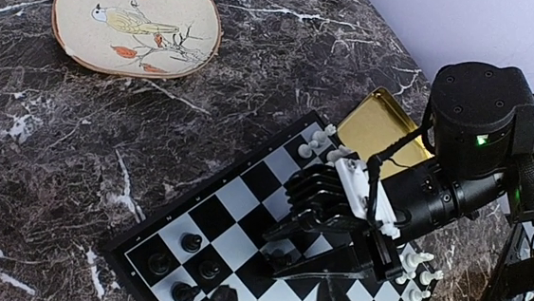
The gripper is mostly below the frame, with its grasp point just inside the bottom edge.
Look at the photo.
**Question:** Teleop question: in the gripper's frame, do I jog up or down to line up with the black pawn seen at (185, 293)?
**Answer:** Down.

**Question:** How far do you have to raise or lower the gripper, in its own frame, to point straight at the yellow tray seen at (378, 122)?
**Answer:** 10 cm down.

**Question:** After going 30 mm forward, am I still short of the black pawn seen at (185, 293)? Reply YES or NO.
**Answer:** YES

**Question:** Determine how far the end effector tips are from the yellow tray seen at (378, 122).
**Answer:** Approximately 41 cm.

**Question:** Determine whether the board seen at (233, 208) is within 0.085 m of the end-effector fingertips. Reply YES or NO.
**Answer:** NO

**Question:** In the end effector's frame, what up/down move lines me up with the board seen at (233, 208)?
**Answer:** 9 cm down.

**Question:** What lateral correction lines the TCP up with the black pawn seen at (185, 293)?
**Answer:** 7 cm left.

